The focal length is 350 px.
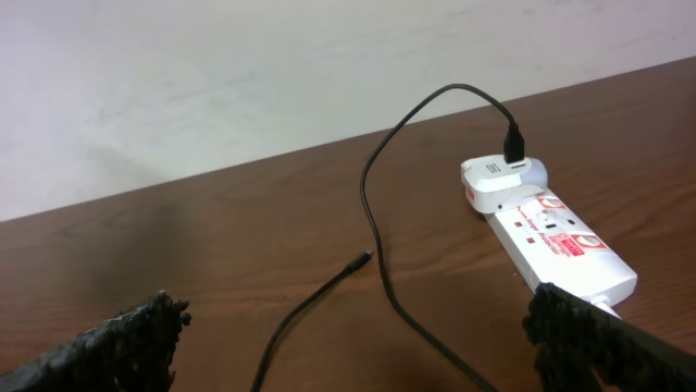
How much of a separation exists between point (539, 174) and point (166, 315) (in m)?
0.321

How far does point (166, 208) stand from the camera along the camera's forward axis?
1.846 feet

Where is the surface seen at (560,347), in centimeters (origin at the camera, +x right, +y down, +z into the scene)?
(5.1, 3.6, 8.3)

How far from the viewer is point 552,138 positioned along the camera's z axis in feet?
1.507

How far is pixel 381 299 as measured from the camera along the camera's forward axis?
0.308 meters

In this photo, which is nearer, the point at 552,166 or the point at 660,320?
the point at 660,320

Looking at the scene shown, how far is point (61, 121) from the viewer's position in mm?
593

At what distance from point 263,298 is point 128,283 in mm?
196

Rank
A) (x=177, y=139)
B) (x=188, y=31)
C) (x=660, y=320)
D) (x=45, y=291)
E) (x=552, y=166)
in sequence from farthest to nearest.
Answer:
1. (x=177, y=139)
2. (x=188, y=31)
3. (x=45, y=291)
4. (x=552, y=166)
5. (x=660, y=320)

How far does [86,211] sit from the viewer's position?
2.102 ft

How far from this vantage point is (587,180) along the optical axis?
1.226 ft

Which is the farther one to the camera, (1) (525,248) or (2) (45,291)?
(2) (45,291)

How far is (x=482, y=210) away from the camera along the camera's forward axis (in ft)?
1.091

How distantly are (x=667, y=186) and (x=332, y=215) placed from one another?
34.2 cm

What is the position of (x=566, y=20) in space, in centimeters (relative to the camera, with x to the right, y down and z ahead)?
(33.6, -26.4, 53.0)

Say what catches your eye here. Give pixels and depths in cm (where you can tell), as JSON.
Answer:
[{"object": "socket", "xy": [560, 245], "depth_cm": 27.6}, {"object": "cable", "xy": [374, 218]}]

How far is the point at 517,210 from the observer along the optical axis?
32.2cm

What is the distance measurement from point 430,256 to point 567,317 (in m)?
0.261
